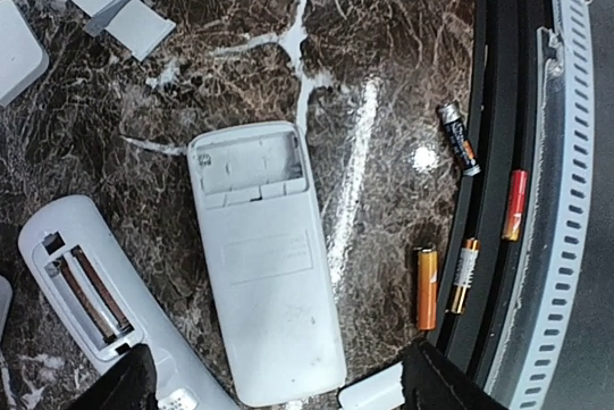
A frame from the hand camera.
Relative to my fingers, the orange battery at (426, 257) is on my right.
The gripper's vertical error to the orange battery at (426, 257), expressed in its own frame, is 1.4 in down.
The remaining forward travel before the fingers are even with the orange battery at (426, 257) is 3.5 in.
